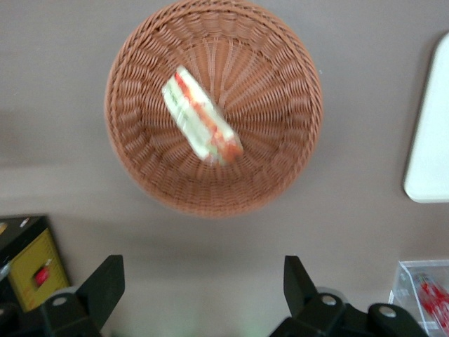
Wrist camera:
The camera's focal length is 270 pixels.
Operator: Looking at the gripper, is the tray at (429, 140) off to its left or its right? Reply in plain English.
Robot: Confirmed: right.
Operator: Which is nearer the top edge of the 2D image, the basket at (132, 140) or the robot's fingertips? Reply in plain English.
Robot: The basket at (132, 140) is nearer the top of the 2D image than the robot's fingertips.
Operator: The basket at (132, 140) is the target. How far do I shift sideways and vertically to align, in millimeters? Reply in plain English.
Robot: It needs 124 mm left and 59 mm up.
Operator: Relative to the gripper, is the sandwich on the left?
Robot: yes
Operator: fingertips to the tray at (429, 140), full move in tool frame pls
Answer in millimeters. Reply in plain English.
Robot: Go 338 mm right, 58 mm up and 279 mm forward.
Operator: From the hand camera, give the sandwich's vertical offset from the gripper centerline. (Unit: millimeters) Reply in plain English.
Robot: Approximately 91 mm up.
